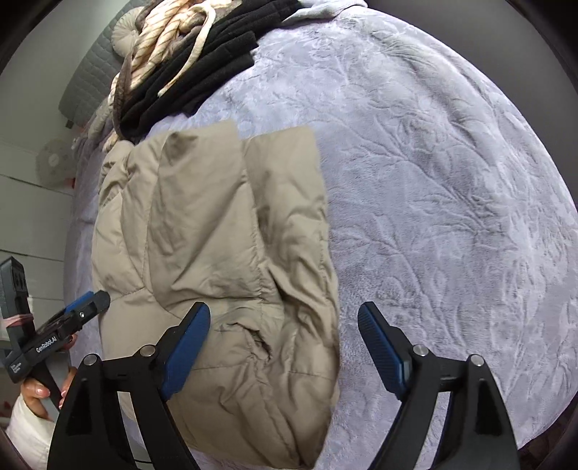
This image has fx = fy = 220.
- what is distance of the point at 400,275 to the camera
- I'd estimate 5.8 in.
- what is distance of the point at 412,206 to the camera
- I'd estimate 5.8 in.
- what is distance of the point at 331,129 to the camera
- I'd estimate 7.3 in.
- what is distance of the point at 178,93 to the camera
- I'd estimate 10.9 in.
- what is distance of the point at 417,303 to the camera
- I'd estimate 5.5 in.
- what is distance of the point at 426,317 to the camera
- I'd estimate 5.3 in.
